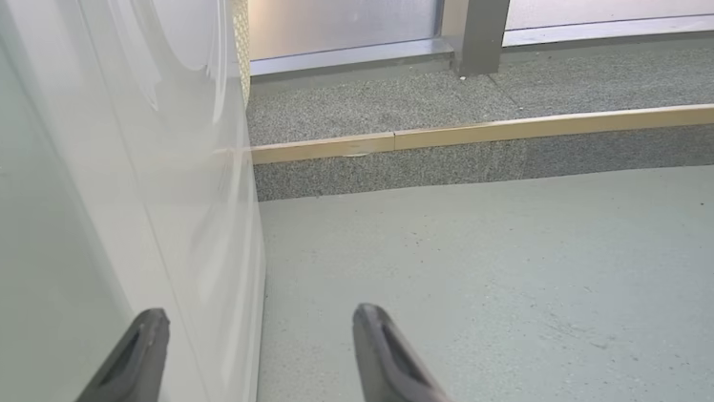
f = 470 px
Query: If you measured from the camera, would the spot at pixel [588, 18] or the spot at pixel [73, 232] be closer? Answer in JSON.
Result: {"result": "spot at pixel [73, 232]"}
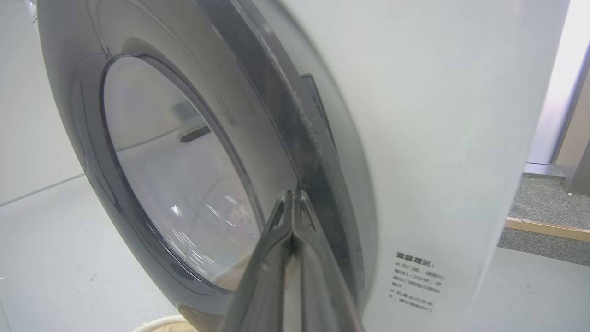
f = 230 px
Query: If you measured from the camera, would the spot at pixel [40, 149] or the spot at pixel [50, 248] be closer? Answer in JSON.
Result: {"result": "spot at pixel [50, 248]"}
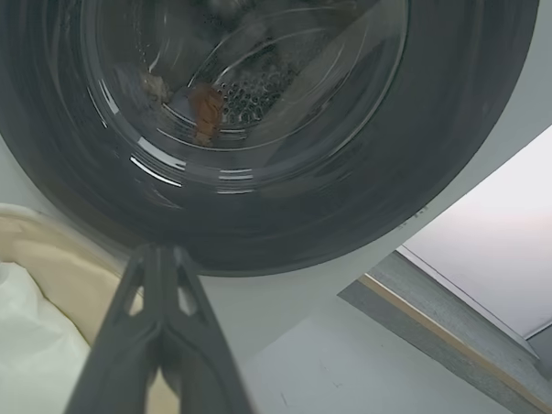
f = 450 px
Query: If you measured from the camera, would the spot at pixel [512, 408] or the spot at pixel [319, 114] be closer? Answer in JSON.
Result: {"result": "spot at pixel [319, 114]"}
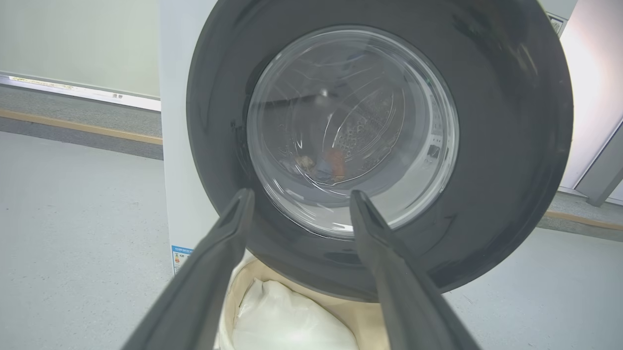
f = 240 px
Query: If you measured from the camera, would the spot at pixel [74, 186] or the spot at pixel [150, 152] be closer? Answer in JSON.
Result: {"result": "spot at pixel [74, 186]"}
